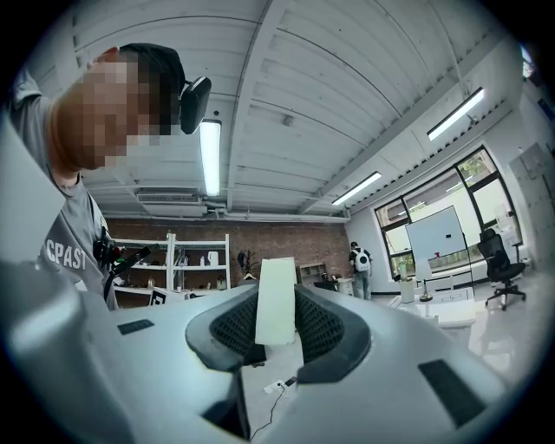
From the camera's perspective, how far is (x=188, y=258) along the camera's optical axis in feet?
6.767

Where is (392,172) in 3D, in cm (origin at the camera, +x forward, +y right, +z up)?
(235.6, 259.7, 111.6)

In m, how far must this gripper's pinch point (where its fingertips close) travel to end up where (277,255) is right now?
3.172

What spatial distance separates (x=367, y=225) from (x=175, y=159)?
16.167ft

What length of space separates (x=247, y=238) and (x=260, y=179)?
1445mm

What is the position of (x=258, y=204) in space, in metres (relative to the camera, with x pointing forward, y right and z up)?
(3.259, -0.510, 0.416)

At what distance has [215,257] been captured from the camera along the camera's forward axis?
7.105 ft

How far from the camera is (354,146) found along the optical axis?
173.4cm

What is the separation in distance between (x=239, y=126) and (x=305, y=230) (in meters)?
3.138

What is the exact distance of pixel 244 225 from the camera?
123.30 inches

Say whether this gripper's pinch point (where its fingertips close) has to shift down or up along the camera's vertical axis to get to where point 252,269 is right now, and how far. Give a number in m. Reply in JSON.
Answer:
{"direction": "down", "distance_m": 1.045}

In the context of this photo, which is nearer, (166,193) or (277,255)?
(166,193)

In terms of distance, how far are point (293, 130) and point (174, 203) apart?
8.025ft

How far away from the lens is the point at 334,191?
299.8 cm

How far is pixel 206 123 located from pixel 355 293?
4.267m

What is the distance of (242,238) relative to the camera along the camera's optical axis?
9.839 feet

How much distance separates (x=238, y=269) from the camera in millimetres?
2707

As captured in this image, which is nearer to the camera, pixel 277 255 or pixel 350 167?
pixel 350 167

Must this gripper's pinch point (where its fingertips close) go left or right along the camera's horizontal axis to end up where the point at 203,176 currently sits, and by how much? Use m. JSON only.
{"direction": "left", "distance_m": 1.313}

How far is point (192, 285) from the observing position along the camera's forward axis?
85.90 inches

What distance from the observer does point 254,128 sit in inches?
55.14

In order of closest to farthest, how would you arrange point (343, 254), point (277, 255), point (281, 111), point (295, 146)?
point (281, 111) < point (295, 146) < point (277, 255) < point (343, 254)

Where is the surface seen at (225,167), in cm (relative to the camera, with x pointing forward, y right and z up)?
(194.2, -87.1, 85.3)

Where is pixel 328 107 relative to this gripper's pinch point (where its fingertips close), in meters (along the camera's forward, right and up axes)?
(1.058, 0.565, 1.347)

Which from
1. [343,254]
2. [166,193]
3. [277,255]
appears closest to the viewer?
[166,193]

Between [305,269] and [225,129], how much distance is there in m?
3.311

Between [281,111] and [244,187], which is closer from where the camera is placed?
[281,111]
